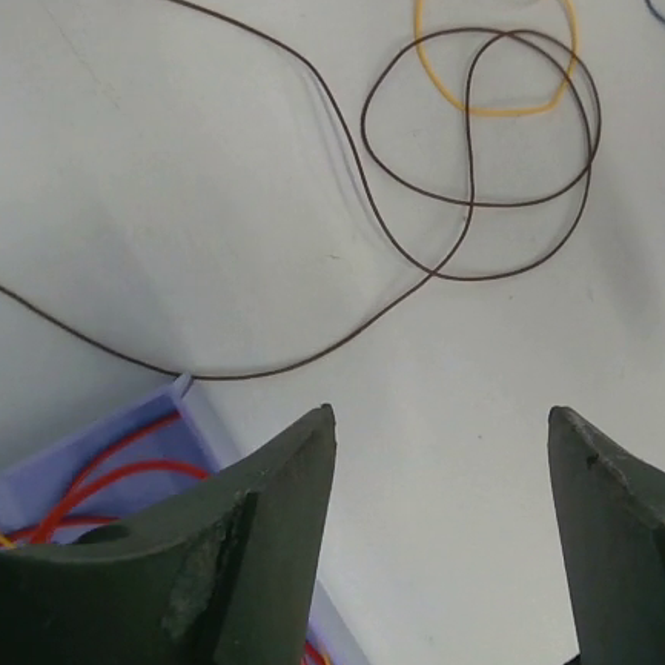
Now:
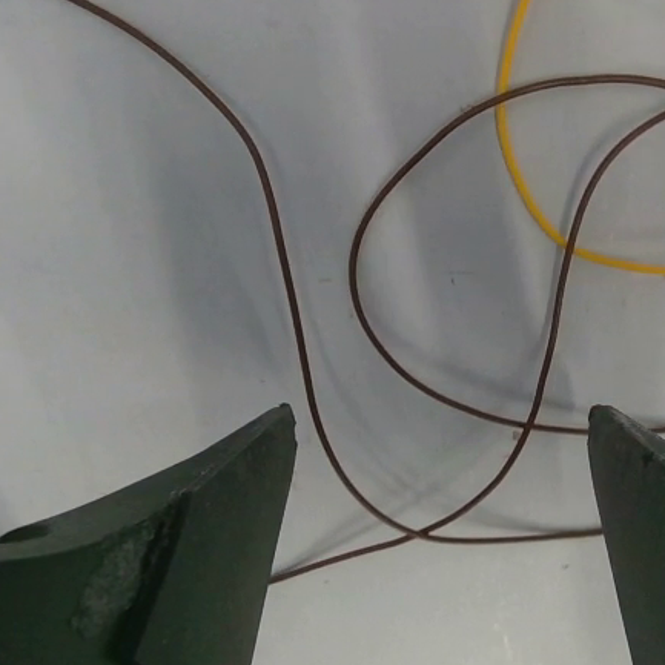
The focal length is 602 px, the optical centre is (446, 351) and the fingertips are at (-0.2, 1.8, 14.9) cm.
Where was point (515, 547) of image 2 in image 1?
[482, 283]
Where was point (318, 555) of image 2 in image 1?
[386, 295]
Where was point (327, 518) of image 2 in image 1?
[386, 269]
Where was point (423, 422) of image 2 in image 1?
[418, 207]
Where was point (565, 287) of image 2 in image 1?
[470, 129]
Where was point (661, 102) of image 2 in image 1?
[487, 37]
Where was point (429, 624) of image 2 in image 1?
[452, 338]
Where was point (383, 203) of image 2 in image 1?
[372, 98]
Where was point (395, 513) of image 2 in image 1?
[419, 258]
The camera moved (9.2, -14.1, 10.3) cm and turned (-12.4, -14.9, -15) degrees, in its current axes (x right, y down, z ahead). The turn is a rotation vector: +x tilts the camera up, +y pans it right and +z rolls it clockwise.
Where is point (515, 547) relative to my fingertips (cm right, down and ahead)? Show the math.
Match in image 1: (482, 283)
Lens distortion: small
Corrected for the turn = (482, 283) rotated by (12.4, 14.9, 15) degrees = (687, 174)
Parallax in y = 174 − 547 = -373 px
Pixels from centre = 174 − 351 = -177 px
Depth = (focal length × move down − pixels from centre × move ahead) ÷ parallax = (602 × (-14.1) − (-177) × 10.3) ÷ (-373) = (-8488.2 − (-1823.1)) ÷ (-373) = -6665.1 ÷ (-373) = 17.9 cm
Right of the camera = (x − centre x) × depth ÷ focal length = (515 − 446) × 17.9 ÷ 602 = 2.1 cm
Down from the camera = (y − centre y) × depth ÷ focal length = (547 − 351) × 17.9 ÷ 602 = 5.8 cm
Offset = (right, down, depth) − fingertips = (2.1, 5.8, 17.9) − (-0.2, 1.8, 14.9) = (2.3, 4.0, 3.0) cm
If I closed now, would that point be between the fingertips? no
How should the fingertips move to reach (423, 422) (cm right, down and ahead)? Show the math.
Match in image 1: (418, 207)
Lens distortion: small
Corrected for the turn = (418, 207) rotated by (12.4, 14.9, 15) degrees = (641, 72)
Parallax in y = 72 − 422 = -350 px
Pixels from centre = 72 − 351 = -279 px
Depth = (focal length × move down − pixels from centre × move ahead) ÷ parallax = (602 × (-14.1) − (-279) × 10.3) ÷ (-350) = (-8488.2 − (-2873.7)) ÷ (-350) = -5614.5 ÷ (-350) = 16.0 cm
Right of the camera = (x − centre x) × depth ÷ focal length = (423 − 446) × 16.0 ÷ 602 = -0.6 cm
Down from the camera = (y − centre y) × depth ÷ focal length = (422 − 351) × 16.0 ÷ 602 = 1.9 cm
Offset = (right, down, depth) − fingertips = (-0.6, 1.9, 16.0) − (-0.2, 1.8, 14.9) = (-0.4, 0.1, 1.1) cm
If I closed now, would that point be between the fingertips? maybe
